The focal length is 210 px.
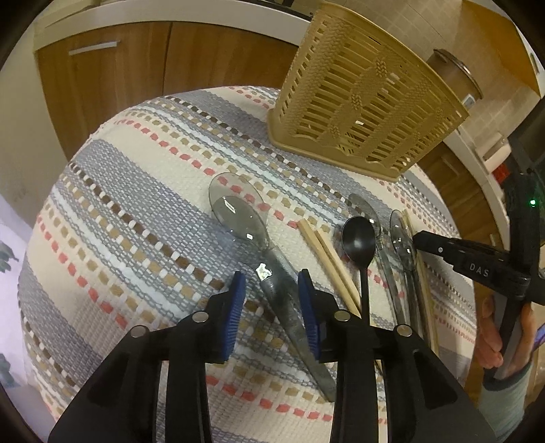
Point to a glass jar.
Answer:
[456,72]

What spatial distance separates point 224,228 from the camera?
0.463 ft

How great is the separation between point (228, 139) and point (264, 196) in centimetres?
6.7

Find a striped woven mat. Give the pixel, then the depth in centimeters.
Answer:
[112,218], 11.6 centimeters

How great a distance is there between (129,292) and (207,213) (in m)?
0.076

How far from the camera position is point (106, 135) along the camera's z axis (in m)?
0.138

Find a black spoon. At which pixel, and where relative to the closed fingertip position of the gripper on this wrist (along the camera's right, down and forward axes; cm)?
(359, 239), offset (7.1, -2.4, 2.8)

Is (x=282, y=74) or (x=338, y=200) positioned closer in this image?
(x=338, y=200)

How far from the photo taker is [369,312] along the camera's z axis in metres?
0.143

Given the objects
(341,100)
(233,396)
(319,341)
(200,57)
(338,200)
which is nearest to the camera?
(319,341)

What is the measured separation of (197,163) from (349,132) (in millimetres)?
138

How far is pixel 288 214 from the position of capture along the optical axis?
0.164m

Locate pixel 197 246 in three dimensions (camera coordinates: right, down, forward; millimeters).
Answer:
(-49, 14, 130)

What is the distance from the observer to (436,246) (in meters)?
0.168

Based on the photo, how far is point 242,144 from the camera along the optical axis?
0.180 metres

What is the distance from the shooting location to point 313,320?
0.256 ft

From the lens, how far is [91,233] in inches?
4.14

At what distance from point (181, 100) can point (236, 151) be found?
9.7cm

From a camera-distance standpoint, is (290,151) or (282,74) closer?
(290,151)

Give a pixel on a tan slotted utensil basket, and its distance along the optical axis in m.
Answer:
(361,92), 0.131 m

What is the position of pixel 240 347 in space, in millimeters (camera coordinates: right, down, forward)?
(-19, 74, 111)
